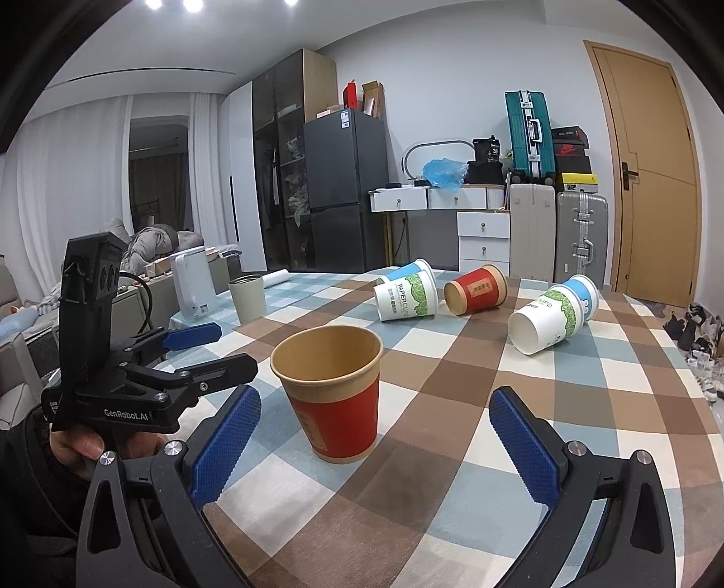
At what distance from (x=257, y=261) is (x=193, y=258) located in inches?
96.45

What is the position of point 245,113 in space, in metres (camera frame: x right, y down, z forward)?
(-1.497, -2.332, 2.367)

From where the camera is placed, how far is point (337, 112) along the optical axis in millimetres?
1771

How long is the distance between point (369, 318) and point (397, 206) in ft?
5.232

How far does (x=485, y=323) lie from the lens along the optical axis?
38.0 cm

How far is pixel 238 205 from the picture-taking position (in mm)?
2891

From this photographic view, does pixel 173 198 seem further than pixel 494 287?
Yes

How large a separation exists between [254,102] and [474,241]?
110.71 inches

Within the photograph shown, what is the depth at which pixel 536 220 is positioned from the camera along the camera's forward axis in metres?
1.407

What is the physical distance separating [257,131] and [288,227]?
1.231 m

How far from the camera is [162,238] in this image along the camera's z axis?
4.543 ft

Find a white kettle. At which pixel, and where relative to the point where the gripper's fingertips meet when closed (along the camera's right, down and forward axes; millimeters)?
[194, 285], offset (-584, -125, 637)

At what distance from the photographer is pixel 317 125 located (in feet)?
6.241

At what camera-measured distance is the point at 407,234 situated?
92.81 inches

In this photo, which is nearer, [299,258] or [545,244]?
[545,244]

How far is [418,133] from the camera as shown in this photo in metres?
2.009

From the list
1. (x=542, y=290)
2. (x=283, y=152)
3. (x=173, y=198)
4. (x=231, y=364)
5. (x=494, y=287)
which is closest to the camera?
(x=231, y=364)

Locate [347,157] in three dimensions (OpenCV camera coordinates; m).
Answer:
(-0.202, -1.194, 1.890)
